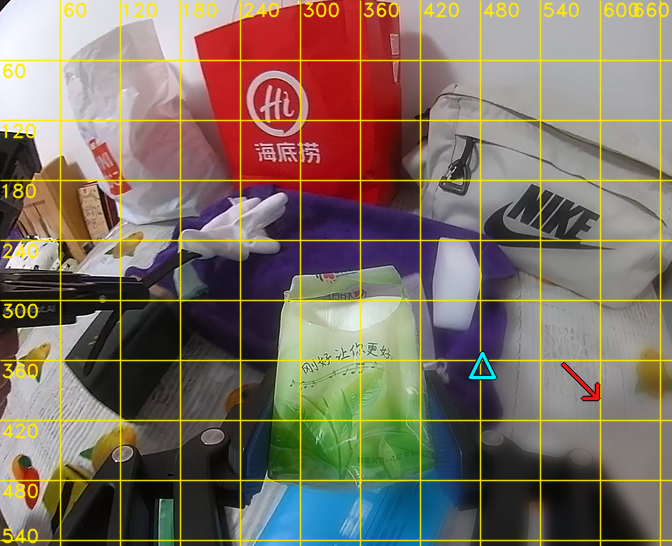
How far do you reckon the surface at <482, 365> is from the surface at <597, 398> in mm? 133
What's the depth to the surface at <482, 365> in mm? 207
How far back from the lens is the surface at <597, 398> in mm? 191
